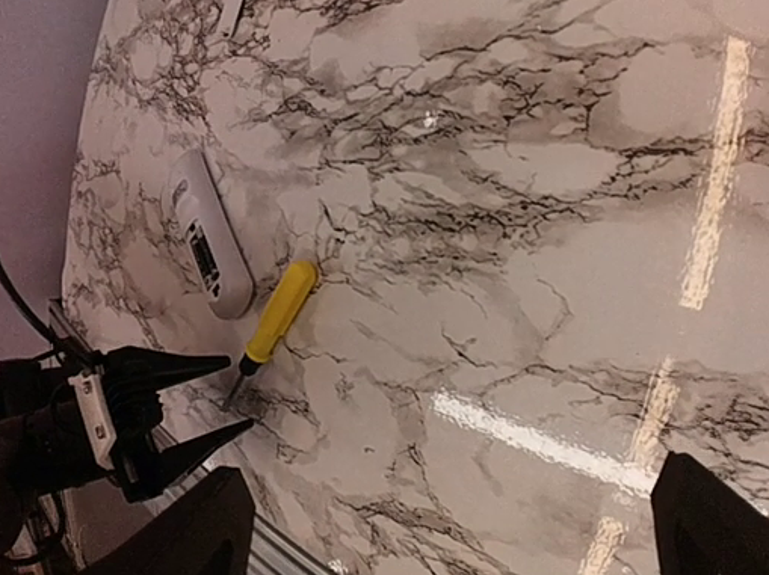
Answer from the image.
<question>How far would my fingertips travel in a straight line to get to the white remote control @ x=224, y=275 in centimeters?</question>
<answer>29.4 centimeters</answer>
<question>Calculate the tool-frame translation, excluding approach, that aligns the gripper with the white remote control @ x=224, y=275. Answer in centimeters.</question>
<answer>15.4 centimeters to the left; 9.2 centimeters down</answer>
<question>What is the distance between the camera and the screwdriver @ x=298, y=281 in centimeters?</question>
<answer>30.7 centimeters</answer>
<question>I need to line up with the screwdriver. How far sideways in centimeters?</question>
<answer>8.9 centimeters to the left</answer>
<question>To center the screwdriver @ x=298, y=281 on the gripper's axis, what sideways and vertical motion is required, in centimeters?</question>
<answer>8.9 centimeters to the left; 7.6 centimeters down</answer>
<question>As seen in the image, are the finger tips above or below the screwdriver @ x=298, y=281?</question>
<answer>below</answer>
